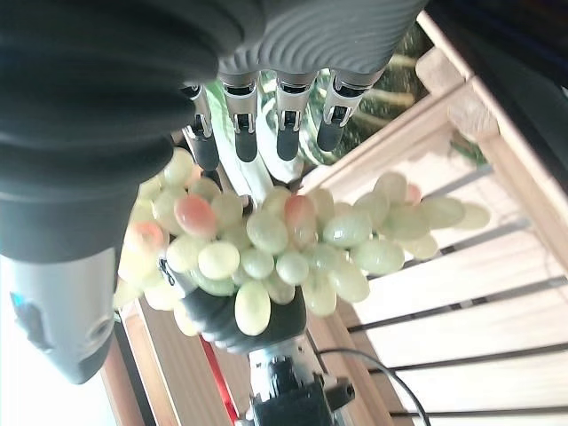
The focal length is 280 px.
Query: Farther one, the spot at <208, 402> or the spot at <525, 301>?
Result: the spot at <208, 402>
Query: Farther one, the spot at <459, 371> or the spot at <538, 348>?
Result: the spot at <459, 371>
Query: Farther one, the spot at <213, 144> or the spot at <421, 177>?
Result: the spot at <421, 177>
Query: Is the spot at <452, 177> at less than 22 inches from the camera?
Result: yes
Query: Measure how far the spot at <452, 177> and the spot at <421, 177> are from each other.
Result: 1.4 inches
Query: dist the spot at <538, 348> to the spot at <459, 371>?
Result: 4.0 inches
